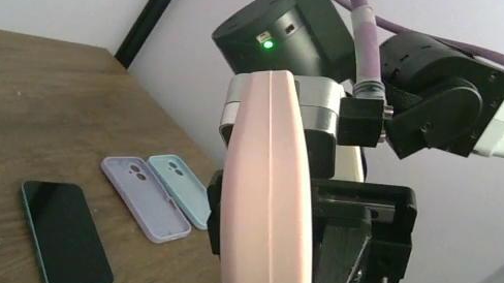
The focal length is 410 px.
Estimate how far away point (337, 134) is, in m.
0.149
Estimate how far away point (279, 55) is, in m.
0.225
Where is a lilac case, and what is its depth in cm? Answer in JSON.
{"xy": [159, 217], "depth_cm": 56.6}
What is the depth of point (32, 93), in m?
0.595
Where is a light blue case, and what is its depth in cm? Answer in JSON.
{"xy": [186, 189], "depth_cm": 66.1}
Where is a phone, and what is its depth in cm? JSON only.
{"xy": [73, 263], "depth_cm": 41.6}
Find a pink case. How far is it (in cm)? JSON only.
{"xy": [266, 194], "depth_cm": 6.0}
